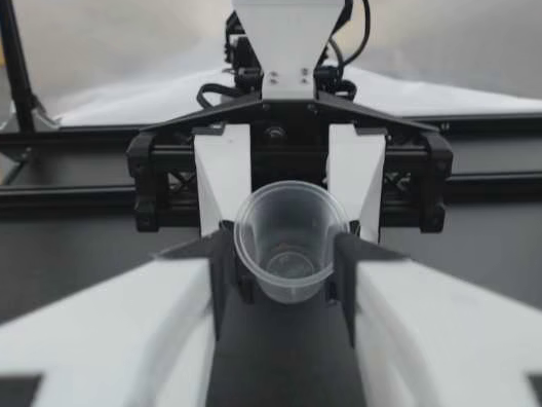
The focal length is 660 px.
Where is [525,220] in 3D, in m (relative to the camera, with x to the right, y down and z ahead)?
(0.237, 0.016, 0.604)

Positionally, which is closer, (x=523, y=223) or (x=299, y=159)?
(x=299, y=159)

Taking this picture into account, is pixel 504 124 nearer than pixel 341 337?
No

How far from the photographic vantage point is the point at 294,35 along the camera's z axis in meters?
0.264

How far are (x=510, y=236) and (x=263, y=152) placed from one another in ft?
1.285

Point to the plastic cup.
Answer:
(289,239)

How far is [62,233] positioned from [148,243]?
0.291 ft

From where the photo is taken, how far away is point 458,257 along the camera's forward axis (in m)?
0.557

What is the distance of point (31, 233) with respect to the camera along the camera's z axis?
0.629 meters

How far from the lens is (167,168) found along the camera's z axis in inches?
10.11

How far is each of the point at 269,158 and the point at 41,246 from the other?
1.352 ft

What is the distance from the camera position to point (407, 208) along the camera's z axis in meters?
0.271

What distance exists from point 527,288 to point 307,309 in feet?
0.584

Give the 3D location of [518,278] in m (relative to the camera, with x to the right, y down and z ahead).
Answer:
(0.203, 0.061, 0.531)

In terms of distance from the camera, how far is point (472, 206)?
632 mm

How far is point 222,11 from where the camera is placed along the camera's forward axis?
2.771ft

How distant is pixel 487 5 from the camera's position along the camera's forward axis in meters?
0.818

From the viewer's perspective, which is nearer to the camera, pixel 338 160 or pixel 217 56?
pixel 338 160
